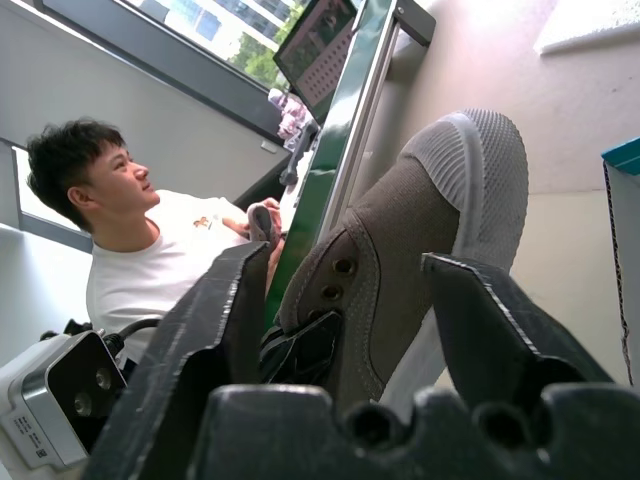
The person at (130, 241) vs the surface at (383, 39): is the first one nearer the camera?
No.
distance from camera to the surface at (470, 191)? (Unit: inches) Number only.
5.3
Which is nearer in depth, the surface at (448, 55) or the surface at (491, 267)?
surface at (491, 267)
